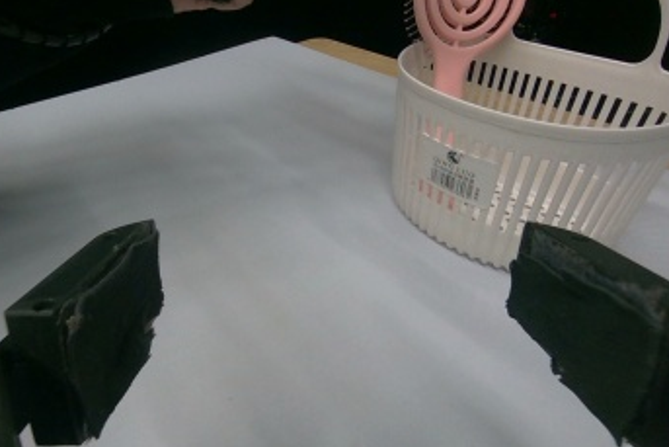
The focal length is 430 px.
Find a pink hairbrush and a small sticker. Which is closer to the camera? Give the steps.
Pink hairbrush: at (467, 16), depth ≈ 26.5 cm
Small sticker: at (457, 172), depth ≈ 23.5 cm
Compare the depths: 23.5 < 26.5
Closer to the camera: small sticker
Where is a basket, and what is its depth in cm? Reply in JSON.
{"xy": [547, 151], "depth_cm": 19.7}
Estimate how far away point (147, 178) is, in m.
0.36
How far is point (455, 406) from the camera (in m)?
0.20
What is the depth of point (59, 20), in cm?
24.0
